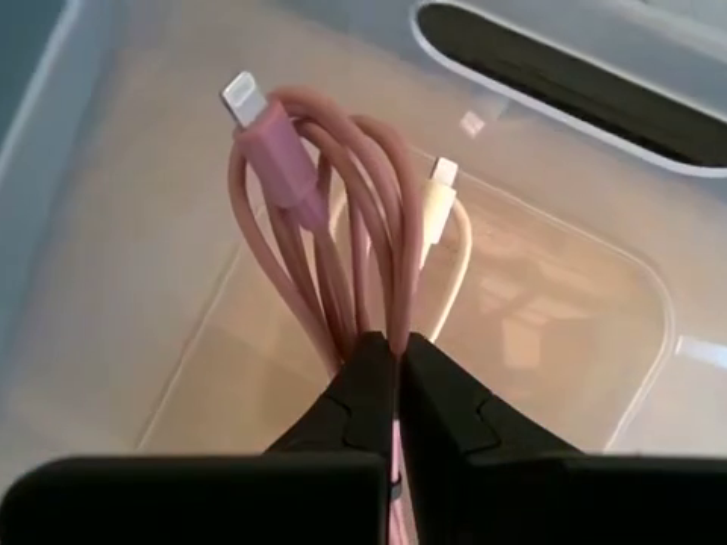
Input: What's the camera depth reading for point (47, 312)?
Output: Approx. 6.2 inches
Input: Quick one: depth of point (129, 99)?
Output: Approx. 6.1 inches
Input: Distance of point (626, 433) from the lens?
Output: Approx. 5.2 inches
Input: Along the viewing direction, how far away is point (611, 124)?
Output: Approx. 5.2 inches
Input: the depth at point (153, 174)?
Output: Approx. 6.0 inches
Input: Any idea how far point (626, 433) is from point (9, 205)?
Output: Approx. 7.9 inches
Input: the depth at point (202, 117)?
Output: Approx. 5.9 inches
